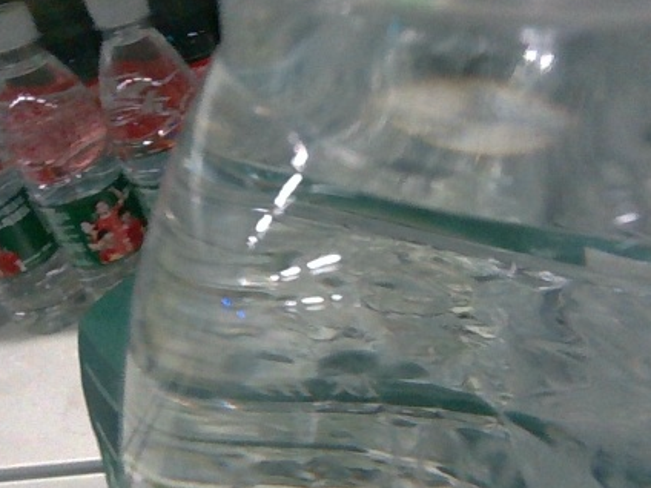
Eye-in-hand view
> i need the depth for the surface at <46, 161>
36.2 centimeters.
> At what distance from the camera does the surface at <11, 398> appear?
41.1 centimeters.
> How far from the camera would you say the surface at <65, 123> is?
35.9 centimeters.
> The surface at <100, 224> is how far from the camera?
38.8 centimeters.
> Looking at this photo, what's the depth of the surface at <154, 134>?
35.8 centimeters.
> between the surface at <16, 336> and the surface at <25, 462> which is further from camera
The surface at <16, 336>.
> Distance of the surface at <154, 134> relative to the surface at <46, 161>?
6.8 centimeters.
